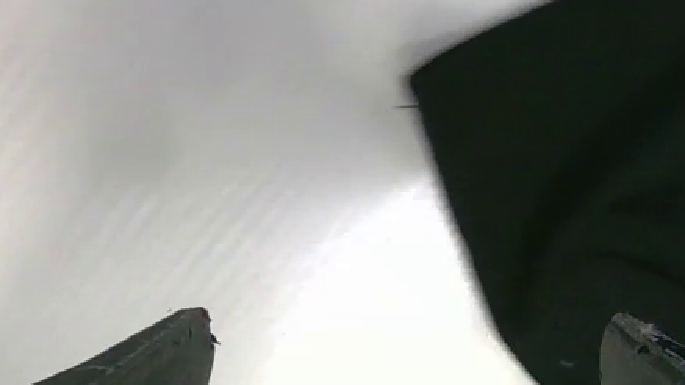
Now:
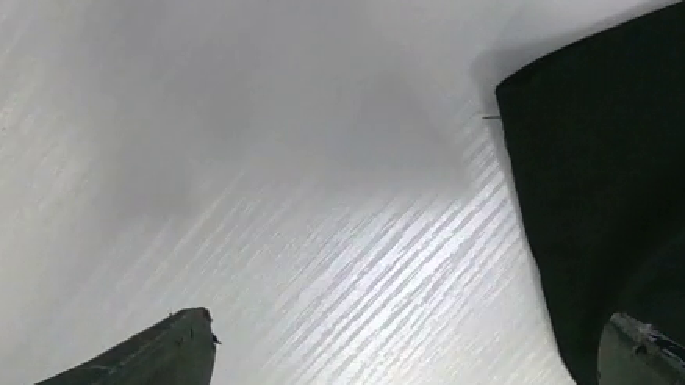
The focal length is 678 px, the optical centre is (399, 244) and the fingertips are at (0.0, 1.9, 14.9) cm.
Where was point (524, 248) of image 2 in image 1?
[453, 225]
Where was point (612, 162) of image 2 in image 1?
[528, 141]
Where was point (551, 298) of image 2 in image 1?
[483, 272]
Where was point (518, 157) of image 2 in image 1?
[438, 141]
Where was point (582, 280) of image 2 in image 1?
[512, 254]
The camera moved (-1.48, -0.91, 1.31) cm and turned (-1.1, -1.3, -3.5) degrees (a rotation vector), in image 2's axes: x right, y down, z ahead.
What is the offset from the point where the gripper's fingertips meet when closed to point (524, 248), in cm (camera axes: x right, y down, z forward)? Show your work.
Same point in image 1: (453, 225)
Lens distortion: small
Without the rotation = (453, 225) rotated by (1.1, 1.3, 3.5) degrees = (470, 216)
Parallax in x = 470 − 524 = -54 px
Pixels from centre = 470 − 399 = 71 px
Depth = (focal length × move right − pixels from centre × move ahead) ÷ parallax = (678 × (-1.48) − 71 × 1.31) ÷ (-54) = (-1003.44 − 93.01) ÷ (-54) = -1096.45 ÷ (-54) = 20.3 cm
Right of the camera = (x − centre x) × depth ÷ focal length = (524 − 399) × 20.3 ÷ 678 = 3.7 cm
Down from the camera = (y − centre y) × depth ÷ focal length = (248 − 244) × 20.3 ÷ 678 = 0.1 cm
Offset = (right, down, depth) − fingertips = (3.7, 0.1, 20.3) − (0.0, 1.9, 14.9) = (3.7, -1.8, 5.4) cm
Between the fingers? no
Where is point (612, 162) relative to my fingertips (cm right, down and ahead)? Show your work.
Same point in image 1: (528, 141)
Lens distortion: small
Without the rotation = (528, 141) rotated by (1.1, 1.3, 3.5) degrees = (551, 136)
Parallax in x = 551 − 612 = -61 px
Pixels from centre = 551 − 399 = 152 px
Depth = (focal length × move right − pixels from centre × move ahead) ÷ parallax = (678 × (-1.48) − 152 × 1.31) ÷ (-61) = (-1003.44 − 199.12) ÷ (-61) = -1202.56 ÷ (-61) = 19.7 cm
Right of the camera = (x − centre x) × depth ÷ focal length = (612 − 399) × 19.7 ÷ 678 = 6.2 cm
Down from the camera = (y − centre y) × depth ÷ focal length = (162 − 244) × 19.7 ÷ 678 = -2.4 cm
Offset = (right, down, depth) − fingertips = (6.2, -2.4, 19.7) − (0.0, 1.9, 14.9) = (6.2, -4.3, 4.8) cm
Between the fingers? no
